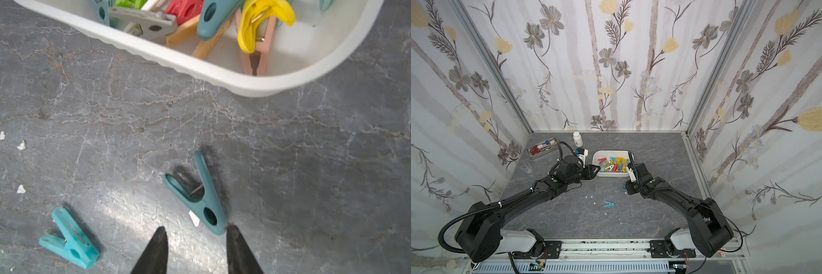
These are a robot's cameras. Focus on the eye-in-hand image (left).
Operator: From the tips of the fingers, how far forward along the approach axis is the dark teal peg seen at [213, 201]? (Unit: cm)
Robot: 4.3 centimeters or so.
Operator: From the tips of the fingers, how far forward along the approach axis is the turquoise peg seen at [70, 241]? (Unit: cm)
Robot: 4.6 centimeters or so.
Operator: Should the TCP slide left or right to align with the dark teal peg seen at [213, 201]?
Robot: My answer: right.
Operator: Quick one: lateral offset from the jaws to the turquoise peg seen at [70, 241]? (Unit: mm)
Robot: From here, 104 millimeters to the left.
